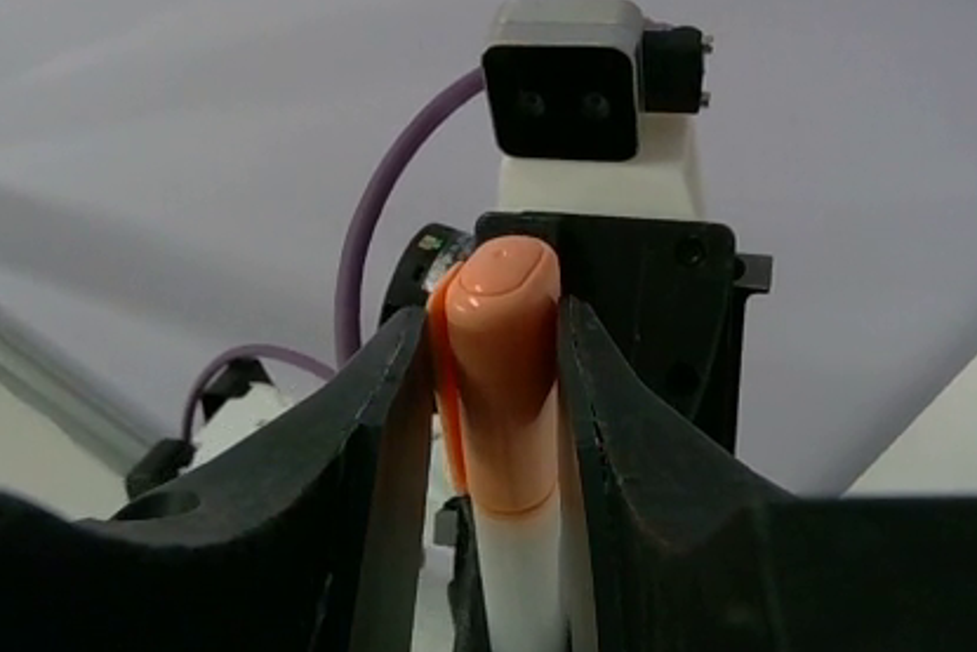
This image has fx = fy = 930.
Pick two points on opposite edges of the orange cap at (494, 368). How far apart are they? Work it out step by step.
True span ≈ 4.4 cm
Edge pixels: (494, 241), (494, 514)
Apparent span = 514 − 241 = 273 px
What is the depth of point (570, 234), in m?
0.25
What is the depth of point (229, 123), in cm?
71.9
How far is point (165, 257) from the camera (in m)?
0.76
